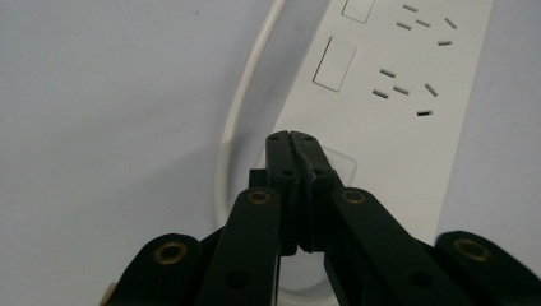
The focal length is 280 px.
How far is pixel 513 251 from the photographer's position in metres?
0.14

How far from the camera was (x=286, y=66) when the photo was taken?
0.544 feet

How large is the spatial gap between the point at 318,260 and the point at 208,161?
7.6 centimetres

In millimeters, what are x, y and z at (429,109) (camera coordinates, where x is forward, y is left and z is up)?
(135, -78, 22)

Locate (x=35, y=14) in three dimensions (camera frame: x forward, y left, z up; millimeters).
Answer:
(165, 141, 83)

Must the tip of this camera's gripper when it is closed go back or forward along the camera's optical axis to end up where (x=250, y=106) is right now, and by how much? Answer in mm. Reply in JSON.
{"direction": "forward", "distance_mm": 46}

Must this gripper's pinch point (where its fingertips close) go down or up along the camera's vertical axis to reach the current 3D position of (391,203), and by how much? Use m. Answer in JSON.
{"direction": "down", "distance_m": 0.020}

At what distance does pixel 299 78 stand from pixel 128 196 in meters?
0.10

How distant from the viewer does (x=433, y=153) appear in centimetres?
12.9

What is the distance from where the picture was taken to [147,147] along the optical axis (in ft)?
0.49

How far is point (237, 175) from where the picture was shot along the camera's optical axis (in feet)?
0.48

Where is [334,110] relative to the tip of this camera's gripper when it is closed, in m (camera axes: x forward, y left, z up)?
(0.021, -0.021, 0.022)

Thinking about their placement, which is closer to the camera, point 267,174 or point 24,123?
point 267,174

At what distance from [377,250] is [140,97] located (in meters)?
0.15

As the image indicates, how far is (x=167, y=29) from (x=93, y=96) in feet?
0.19

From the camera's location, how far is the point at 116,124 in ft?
0.49

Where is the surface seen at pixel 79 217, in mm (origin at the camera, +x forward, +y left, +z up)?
(137, 95, -32)

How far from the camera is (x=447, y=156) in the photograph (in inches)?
5.09

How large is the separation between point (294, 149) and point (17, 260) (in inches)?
5.61

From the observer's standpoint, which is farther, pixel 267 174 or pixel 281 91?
pixel 281 91

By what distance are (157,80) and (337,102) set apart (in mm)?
102

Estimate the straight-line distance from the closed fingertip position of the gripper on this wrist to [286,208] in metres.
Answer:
0.03

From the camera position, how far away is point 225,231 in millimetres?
62

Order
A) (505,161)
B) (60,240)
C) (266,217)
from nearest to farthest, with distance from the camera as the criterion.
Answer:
1. (266,217)
2. (60,240)
3. (505,161)

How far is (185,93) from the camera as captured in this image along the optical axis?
0.16 meters

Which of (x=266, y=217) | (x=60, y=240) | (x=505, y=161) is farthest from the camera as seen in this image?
(x=505, y=161)

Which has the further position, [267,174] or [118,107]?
[118,107]
